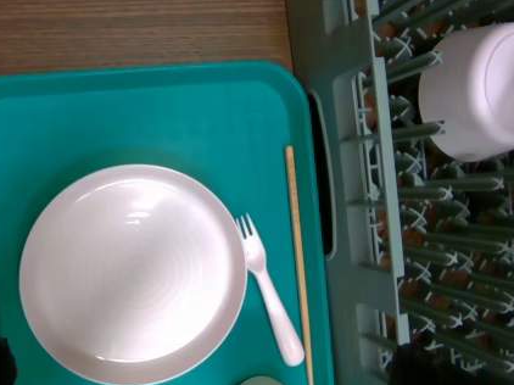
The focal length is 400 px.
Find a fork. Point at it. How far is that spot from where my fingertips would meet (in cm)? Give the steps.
Where the fingertips would meet: at (199, 358), depth ≈ 9.5 cm
Fork: at (292, 352), depth ≈ 37.9 cm
Forward = object depth - fingertip depth = 37.9 - 9.5 = 28.4 cm
Right of the fingertips ≈ 8.7 cm
Down from the fingertips ≈ 9.5 cm
Straight-line distance = sqrt(forward^2 + right^2 + down^2) = sqrt(28.4^2 + 8.7^2 + 9.5^2) = 31.2 cm
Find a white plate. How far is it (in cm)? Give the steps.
Location: (133, 278)
Edge pixels: (20, 275), (246, 275)
Span in the image = 246 - 20 = 226 px
Physical span ≈ 18.6 cm
Depth = focal length * physical span / span in the image = 400 * 18.6 / 226 = 32.9 cm
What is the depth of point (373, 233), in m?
0.311
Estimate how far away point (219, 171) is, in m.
0.358
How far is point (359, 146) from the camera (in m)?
0.311
